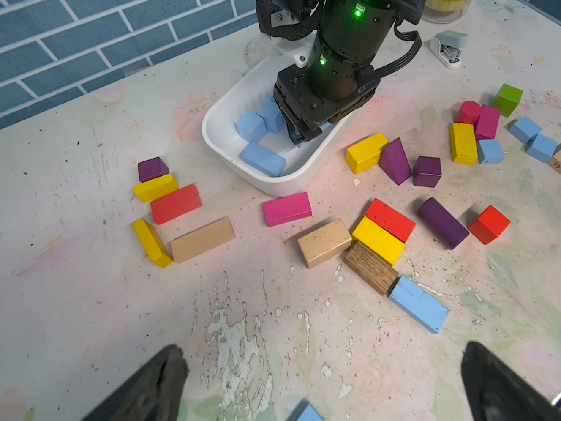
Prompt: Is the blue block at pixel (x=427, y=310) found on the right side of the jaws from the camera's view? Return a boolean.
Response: True

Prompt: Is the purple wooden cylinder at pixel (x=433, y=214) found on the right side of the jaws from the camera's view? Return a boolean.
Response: True

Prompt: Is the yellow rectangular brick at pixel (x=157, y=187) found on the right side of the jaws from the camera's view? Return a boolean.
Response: False

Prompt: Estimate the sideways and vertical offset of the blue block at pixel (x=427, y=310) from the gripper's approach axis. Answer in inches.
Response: 4.6 in right, then 6.5 in down

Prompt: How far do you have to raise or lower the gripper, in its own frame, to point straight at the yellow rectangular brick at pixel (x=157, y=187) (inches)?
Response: 3.3 in down

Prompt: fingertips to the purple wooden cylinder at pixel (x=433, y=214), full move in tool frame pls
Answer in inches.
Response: 5.4 in right, then 3.9 in down, then 9.2 in forward

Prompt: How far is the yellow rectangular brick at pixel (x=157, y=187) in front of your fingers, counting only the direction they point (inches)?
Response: 10.8 in

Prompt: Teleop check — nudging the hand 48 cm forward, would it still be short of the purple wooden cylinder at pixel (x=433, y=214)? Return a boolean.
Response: False

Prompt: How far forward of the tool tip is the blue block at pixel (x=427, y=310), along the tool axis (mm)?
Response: 156 mm

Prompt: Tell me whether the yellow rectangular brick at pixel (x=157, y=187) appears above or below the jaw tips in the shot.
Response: Above

